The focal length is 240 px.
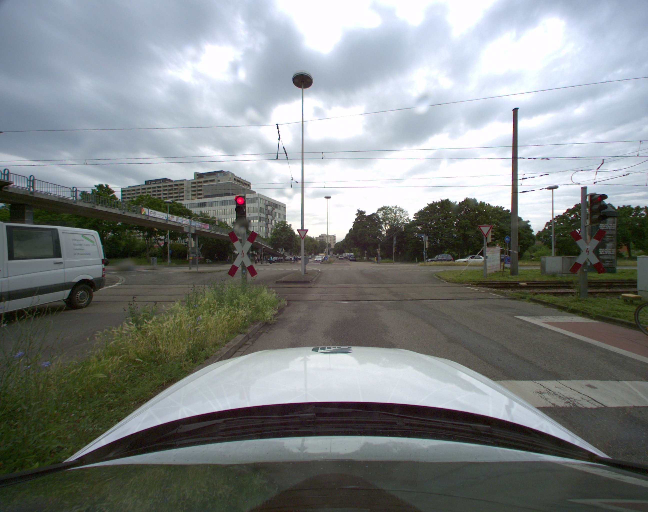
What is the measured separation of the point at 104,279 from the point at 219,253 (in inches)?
2290

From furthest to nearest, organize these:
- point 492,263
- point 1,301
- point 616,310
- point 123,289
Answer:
point 492,263, point 123,289, point 616,310, point 1,301

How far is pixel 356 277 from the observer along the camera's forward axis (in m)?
16.1

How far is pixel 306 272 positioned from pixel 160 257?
210 ft

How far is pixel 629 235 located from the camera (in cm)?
5093

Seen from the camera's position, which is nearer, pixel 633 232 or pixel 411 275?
pixel 411 275

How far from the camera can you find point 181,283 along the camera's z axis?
13964mm

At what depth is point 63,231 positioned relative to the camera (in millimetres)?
6640

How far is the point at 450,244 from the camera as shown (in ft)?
181

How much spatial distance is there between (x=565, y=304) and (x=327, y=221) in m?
47.5

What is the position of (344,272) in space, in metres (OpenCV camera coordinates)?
(1.30, 1.41, 19.78)

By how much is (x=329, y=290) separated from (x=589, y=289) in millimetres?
12596

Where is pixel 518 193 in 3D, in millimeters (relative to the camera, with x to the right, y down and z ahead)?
(12355, -3937, 15777)

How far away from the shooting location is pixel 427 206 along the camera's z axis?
182 feet

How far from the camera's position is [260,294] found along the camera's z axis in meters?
5.93

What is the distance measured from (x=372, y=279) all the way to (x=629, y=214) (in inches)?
2858

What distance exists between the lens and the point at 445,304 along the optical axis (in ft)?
24.3

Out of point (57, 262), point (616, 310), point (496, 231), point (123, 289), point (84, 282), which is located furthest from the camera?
point (496, 231)

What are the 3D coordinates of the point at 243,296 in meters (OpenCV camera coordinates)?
(-1.96, 0.97, 5.60)

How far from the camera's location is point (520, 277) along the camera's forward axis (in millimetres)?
15228

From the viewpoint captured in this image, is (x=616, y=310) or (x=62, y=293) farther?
(x=62, y=293)

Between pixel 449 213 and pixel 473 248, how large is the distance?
8854 mm

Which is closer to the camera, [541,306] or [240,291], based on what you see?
[240,291]
